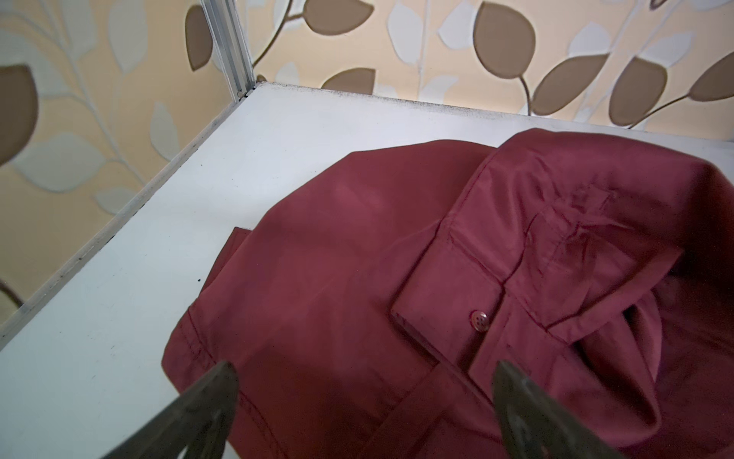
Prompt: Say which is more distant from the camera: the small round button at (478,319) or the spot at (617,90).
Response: The spot at (617,90).

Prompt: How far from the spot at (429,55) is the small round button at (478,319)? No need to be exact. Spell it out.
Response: Three hundred ninety-four millimetres.

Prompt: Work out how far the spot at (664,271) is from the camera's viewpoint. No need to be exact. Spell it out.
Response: One hundred fifty-one millimetres.

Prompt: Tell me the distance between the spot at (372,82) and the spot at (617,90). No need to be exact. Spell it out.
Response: Three hundred seventy-nine millimetres.

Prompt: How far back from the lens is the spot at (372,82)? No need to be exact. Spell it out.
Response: Four hundred forty-three millimetres.

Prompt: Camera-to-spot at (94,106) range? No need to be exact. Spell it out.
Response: Two hundred sixty-eight millimetres.

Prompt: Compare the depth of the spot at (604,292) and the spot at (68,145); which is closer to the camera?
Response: The spot at (604,292).

